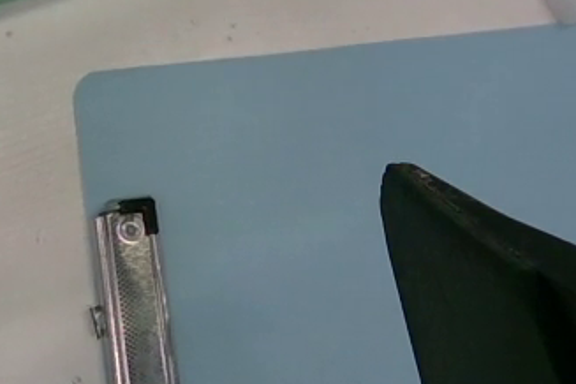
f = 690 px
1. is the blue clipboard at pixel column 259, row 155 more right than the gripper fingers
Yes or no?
yes
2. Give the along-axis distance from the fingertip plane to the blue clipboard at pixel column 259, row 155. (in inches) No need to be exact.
Looks like 4 inches.
